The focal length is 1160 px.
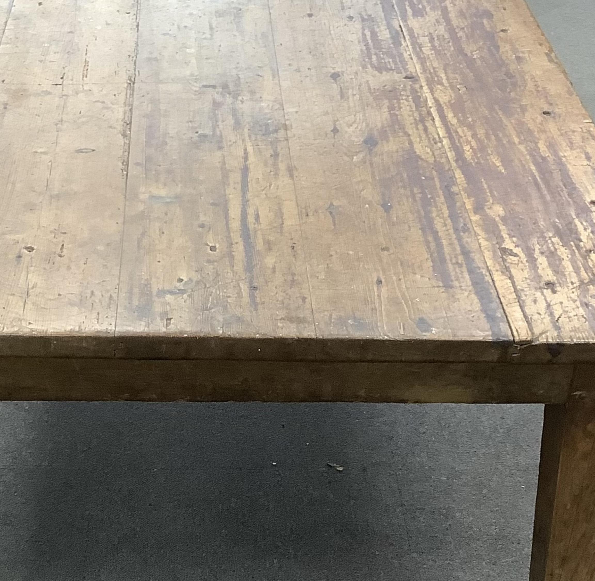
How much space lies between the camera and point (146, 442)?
1.73 meters

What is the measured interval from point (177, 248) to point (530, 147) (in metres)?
0.42

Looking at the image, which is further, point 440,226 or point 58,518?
point 58,518

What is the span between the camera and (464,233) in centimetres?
111

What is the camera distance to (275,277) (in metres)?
1.04

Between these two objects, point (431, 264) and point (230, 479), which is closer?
point (431, 264)

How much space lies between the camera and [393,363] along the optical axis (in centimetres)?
103

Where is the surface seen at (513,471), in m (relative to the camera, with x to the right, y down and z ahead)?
(0.32, 0.27, 1.72)

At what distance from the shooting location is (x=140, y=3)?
1592mm

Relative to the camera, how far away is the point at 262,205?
115 centimetres

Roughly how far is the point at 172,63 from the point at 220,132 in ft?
0.66

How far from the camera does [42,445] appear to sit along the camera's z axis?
1715mm

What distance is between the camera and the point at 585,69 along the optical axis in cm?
296

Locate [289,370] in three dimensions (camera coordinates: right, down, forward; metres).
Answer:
(-0.01, 0.07, 1.03)

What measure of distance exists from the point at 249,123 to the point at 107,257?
0.31m

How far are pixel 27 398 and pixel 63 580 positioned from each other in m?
0.54

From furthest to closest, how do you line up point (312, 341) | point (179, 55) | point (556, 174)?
point (179, 55) > point (556, 174) > point (312, 341)

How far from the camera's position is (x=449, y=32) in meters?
1.54

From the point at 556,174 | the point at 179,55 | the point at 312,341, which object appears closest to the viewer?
the point at 312,341

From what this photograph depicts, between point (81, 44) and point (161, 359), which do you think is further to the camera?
point (81, 44)

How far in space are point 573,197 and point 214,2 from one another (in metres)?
0.65

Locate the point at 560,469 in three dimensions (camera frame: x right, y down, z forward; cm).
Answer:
(24, 16, 108)

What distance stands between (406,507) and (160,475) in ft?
1.17
